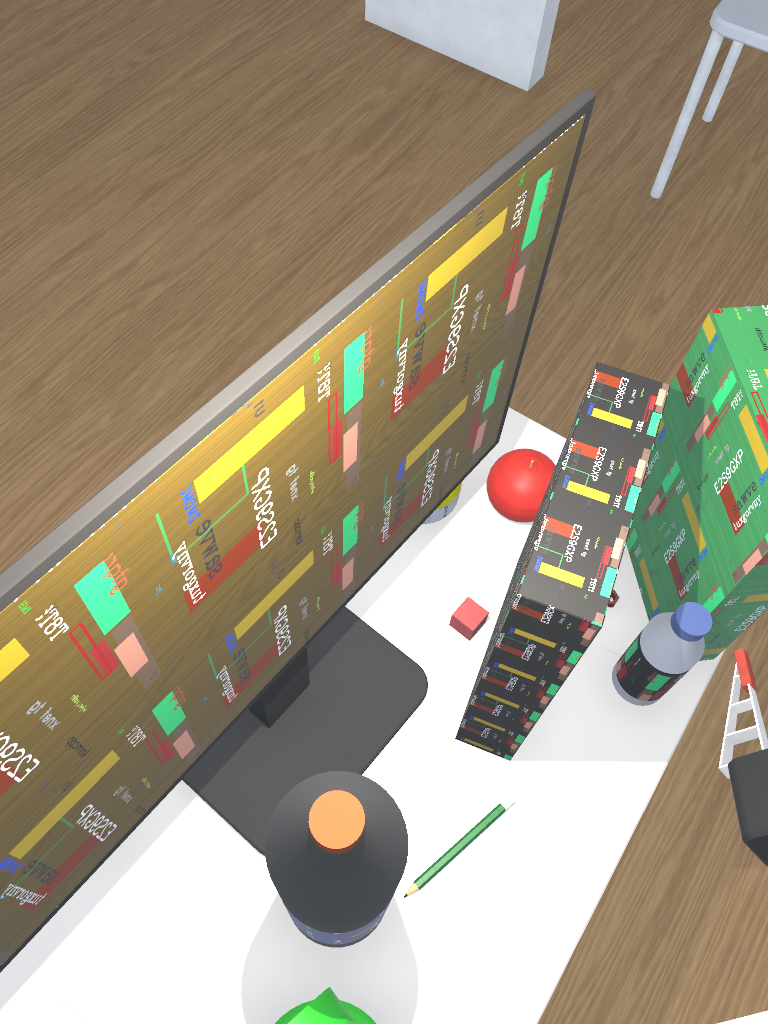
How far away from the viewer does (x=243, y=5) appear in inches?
101.00

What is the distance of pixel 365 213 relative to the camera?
2.13 m

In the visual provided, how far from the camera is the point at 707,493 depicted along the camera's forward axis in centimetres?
71.7

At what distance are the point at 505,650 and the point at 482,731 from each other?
18.4cm

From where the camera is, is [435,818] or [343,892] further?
[435,818]

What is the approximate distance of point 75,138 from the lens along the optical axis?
2227 mm

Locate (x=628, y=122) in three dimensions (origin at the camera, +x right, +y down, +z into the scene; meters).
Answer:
(0.677, -1.078, 2.366)

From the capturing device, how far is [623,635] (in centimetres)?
85.4

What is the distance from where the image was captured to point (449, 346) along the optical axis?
542 millimetres

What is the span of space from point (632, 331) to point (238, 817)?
1575 millimetres

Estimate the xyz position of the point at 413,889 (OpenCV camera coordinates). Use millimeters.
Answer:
(25, 319, 721)

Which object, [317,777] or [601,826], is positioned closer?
[317,777]

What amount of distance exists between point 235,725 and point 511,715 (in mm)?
258

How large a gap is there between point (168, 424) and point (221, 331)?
0.27m

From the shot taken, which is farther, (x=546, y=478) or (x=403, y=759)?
(x=546, y=478)

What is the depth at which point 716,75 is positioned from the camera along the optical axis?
2.50m

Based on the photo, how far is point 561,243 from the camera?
2.11 metres
